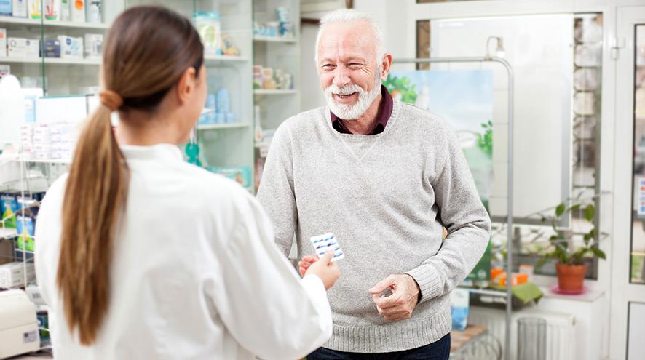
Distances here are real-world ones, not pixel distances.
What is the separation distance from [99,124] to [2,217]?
1957mm

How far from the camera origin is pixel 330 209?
1.83m

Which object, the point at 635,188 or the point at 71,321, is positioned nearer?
the point at 71,321

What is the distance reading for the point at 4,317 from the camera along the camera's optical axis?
2.41 m

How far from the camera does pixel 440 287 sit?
70.0 inches

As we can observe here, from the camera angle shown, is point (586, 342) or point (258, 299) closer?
point (258, 299)

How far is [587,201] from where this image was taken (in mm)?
4082

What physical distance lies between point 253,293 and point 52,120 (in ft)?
6.22

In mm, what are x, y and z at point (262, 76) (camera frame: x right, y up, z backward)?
(-333, 577, -4199)

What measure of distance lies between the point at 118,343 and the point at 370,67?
3.51 ft

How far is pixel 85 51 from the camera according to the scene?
3203 mm

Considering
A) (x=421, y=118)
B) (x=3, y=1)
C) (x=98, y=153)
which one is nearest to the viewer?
(x=98, y=153)

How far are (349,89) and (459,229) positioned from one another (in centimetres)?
45

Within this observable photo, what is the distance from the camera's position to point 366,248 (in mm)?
1801

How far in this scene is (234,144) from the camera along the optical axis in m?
4.06

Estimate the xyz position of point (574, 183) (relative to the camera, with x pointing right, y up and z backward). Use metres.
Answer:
(1.36, -0.02, -4.11)

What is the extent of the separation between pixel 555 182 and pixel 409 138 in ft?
8.22

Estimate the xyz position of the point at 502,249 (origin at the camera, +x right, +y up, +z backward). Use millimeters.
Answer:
(999, -388, -4203)

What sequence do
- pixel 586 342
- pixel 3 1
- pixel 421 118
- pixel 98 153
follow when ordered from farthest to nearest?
1. pixel 586 342
2. pixel 3 1
3. pixel 421 118
4. pixel 98 153

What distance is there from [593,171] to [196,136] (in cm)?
211

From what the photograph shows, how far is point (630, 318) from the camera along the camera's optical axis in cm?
407

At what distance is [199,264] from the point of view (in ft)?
3.43
